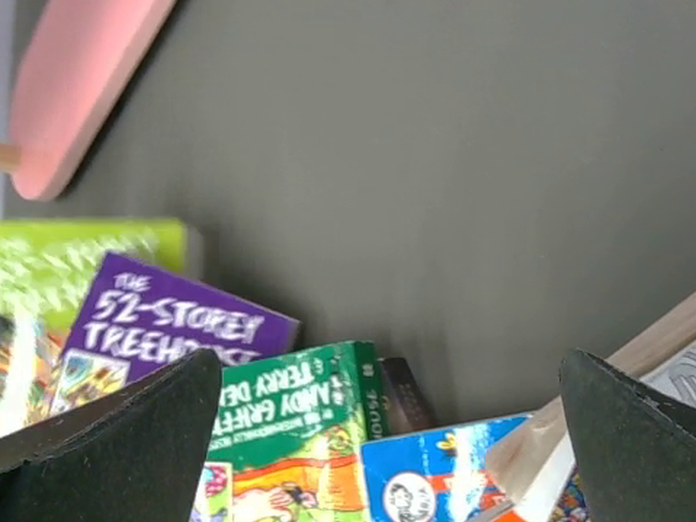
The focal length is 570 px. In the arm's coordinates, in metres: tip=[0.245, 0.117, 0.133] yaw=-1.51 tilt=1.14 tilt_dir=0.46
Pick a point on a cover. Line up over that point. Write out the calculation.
Cover: pixel (427, 482)
Spot straight below the gripper: (576, 358)
Offset right in the picture ~ -0.050 m
Offset up in the picture ~ -0.052 m
Picture right, in the arm's axes = (cos(yaw), sin(yaw)) = (cos(-1.51), sin(-1.51)) = (0.061, -0.998)
Picture up, in the arm's axes = (-sin(yaw), cos(yaw)) = (0.998, 0.061)
Move = offset right * picture right + offset up * picture up = -0.050 * (0.061, -0.998) + (-0.052) * (0.998, 0.061) = (-0.055, 0.047) m
New position = tip + move = (0.245, 0.117) + (-0.055, 0.047) = (0.190, 0.164) m
Distance to move = sqrt((-0.055)**2 + 0.047**2) = 0.072 m
Already lined up (within 0.02 m)? 0.072 >= 0.02, so no
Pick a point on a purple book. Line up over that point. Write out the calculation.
Purple book: pixel (144, 314)
Spot straight below the gripper: (576, 358)
Offset right in the picture ~ -0.226 m
Offset up in the picture ~ 0.023 m
Picture right, in the arm's axes = (cos(yaw), sin(yaw)) = (cos(-1.51), sin(-1.51)) = (0.061, -0.998)
Picture up, in the arm's axes = (-sin(yaw), cos(yaw)) = (0.998, 0.061)
Move = offset right * picture right + offset up * picture up = -0.226 * (0.061, -0.998) + 0.023 * (0.998, 0.061) = (0.009, 0.227) m
New position = tip + move = (0.245, 0.117) + (0.009, 0.227) = (0.254, 0.344) m
Distance to move = sqrt(0.009**2 + 0.227**2) = 0.227 m
Already lined up (within 0.02 m)? 0.227 >= 0.02, so no
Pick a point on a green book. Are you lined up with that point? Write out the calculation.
Green book: pixel (34, 263)
Spot straight below the gripper: (576, 358)
Offset right in the picture ~ -0.316 m
Offset up in the picture ~ 0.057 m
Picture right, in the arm's axes = (cos(yaw), sin(yaw)) = (cos(-1.51), sin(-1.51)) = (0.061, -0.998)
Picture up, in the arm's axes = (-sin(yaw), cos(yaw)) = (0.998, 0.061)
Move = offset right * picture right + offset up * picture up = -0.316 * (0.061, -0.998) + 0.057 * (0.998, 0.061) = (0.038, 0.319) m
New position = tip + move = (0.245, 0.117) + (0.038, 0.319) = (0.283, 0.436) m
Distance to move = sqrt(0.038**2 + 0.319**2) = 0.321 m
Lined up (within 0.02 m)? 0.321 >= 0.02, so no
